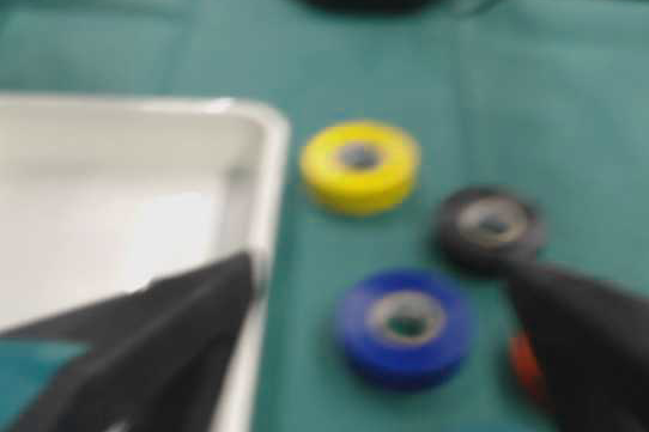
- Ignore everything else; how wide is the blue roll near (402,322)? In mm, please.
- 72 millimeters
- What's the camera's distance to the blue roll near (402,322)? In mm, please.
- 441 millimeters
